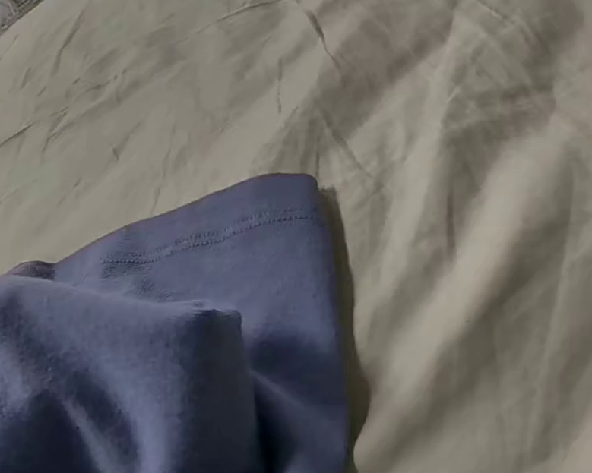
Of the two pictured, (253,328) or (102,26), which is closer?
(253,328)

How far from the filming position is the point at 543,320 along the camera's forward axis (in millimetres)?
93

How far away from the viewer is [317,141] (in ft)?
0.503

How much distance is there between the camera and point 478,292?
0.102m

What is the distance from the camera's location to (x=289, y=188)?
140 mm

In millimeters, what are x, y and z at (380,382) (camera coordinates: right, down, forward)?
(21, 32, 96)

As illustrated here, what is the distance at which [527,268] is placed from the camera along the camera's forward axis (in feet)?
0.336

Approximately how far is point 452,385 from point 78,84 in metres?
0.305

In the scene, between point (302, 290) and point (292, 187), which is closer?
point (302, 290)

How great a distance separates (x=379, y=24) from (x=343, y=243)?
125mm

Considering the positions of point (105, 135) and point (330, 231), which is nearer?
point (330, 231)

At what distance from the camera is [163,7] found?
0.315 meters

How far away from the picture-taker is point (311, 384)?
99 mm

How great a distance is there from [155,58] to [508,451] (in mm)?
264

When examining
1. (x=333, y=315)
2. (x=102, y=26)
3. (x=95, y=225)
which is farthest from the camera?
(x=102, y=26)

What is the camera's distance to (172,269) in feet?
0.444

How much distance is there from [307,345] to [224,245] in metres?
0.045

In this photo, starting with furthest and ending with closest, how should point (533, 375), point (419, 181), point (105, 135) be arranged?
point (105, 135) > point (419, 181) > point (533, 375)

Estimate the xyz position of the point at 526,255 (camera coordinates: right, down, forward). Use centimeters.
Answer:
(5.9, 0.1, 10.5)

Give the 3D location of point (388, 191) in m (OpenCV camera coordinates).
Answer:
(0.028, -0.014, 0.130)

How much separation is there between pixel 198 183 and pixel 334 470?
113 mm

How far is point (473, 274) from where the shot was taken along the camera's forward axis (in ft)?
0.347

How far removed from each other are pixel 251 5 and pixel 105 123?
114mm
